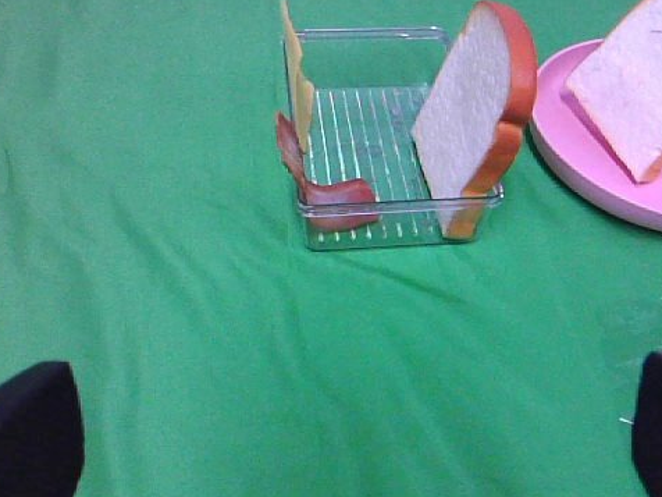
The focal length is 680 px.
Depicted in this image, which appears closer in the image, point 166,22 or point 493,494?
point 493,494

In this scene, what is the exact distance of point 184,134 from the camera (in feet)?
1.736

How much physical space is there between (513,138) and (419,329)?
13.0 centimetres

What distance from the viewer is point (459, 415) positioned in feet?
1.288

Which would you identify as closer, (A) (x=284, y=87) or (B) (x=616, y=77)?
(B) (x=616, y=77)

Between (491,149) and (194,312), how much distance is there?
20.7 centimetres

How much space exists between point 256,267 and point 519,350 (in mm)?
175

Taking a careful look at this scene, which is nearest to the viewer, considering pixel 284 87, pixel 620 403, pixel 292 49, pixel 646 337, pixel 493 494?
pixel 493 494

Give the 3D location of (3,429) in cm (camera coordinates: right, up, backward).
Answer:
(-4.5, -2.5, -9.8)

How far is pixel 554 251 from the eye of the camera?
47.1 centimetres

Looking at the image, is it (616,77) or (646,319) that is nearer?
(646,319)

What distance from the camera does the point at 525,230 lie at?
0.482 metres

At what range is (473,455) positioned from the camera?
0.379 m

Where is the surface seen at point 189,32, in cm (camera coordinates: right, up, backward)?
(-12.5, 19.2, -61.1)

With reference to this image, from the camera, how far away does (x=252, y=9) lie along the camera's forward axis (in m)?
0.639

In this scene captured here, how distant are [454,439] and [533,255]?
14.9 centimetres

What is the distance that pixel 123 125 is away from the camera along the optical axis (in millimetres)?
532

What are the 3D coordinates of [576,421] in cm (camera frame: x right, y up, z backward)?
(14.0, -9.8, -39.3)

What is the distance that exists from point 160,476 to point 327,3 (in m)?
0.461

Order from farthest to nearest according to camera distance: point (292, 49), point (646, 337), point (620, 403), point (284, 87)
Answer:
point (284, 87), point (292, 49), point (646, 337), point (620, 403)

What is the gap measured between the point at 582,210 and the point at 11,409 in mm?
460

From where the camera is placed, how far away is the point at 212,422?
386 millimetres

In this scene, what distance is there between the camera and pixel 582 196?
0.505 metres
